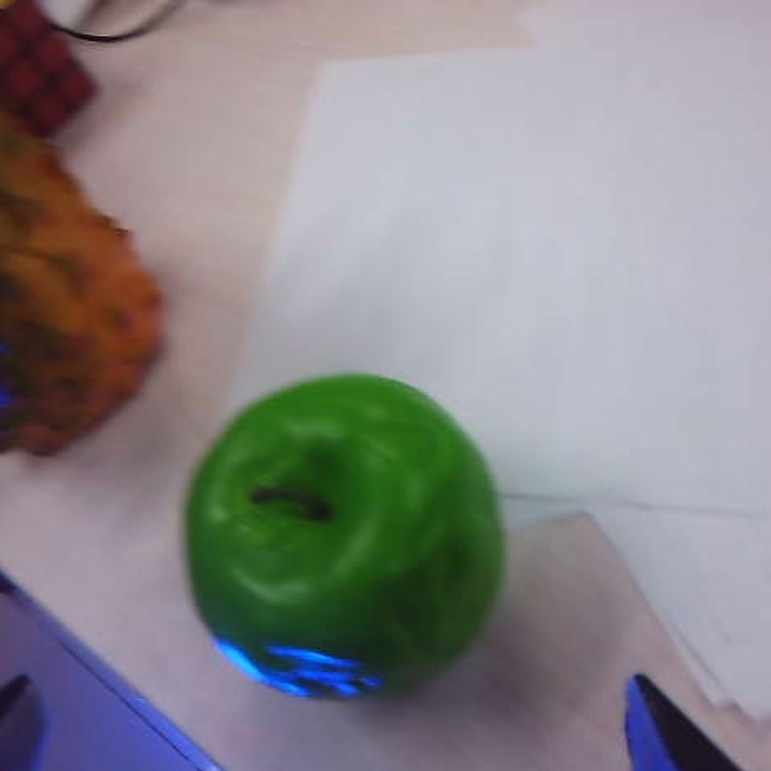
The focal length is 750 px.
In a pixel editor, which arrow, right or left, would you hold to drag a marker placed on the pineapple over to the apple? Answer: right
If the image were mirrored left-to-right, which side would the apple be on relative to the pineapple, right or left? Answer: left
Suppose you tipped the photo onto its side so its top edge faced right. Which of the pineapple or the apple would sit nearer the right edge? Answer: the pineapple
